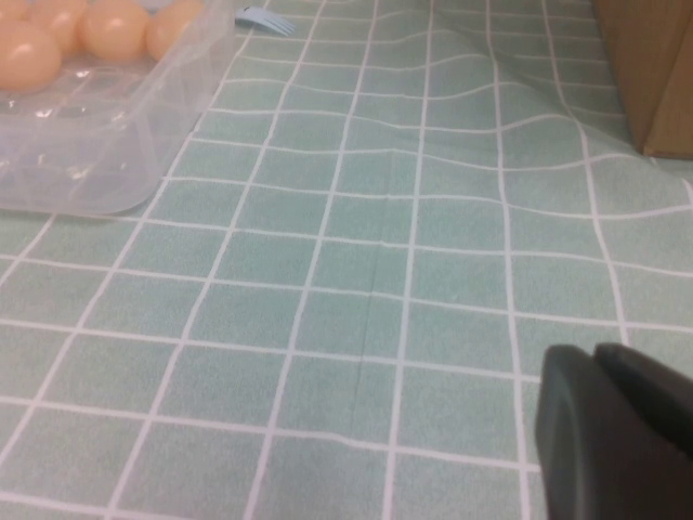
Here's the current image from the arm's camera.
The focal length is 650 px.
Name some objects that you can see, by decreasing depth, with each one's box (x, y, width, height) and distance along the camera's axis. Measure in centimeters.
1. brown egg: [78, 0, 71, 62], 44.6 cm
2. brown egg: [146, 0, 59, 61], 44.5 cm
3. brown egg: [0, 21, 62, 71], 41.0 cm
4. brown cardboard box: [593, 0, 100, 158], 39.7 cm
5. clear plastic container: [0, 0, 235, 214], 31.1 cm

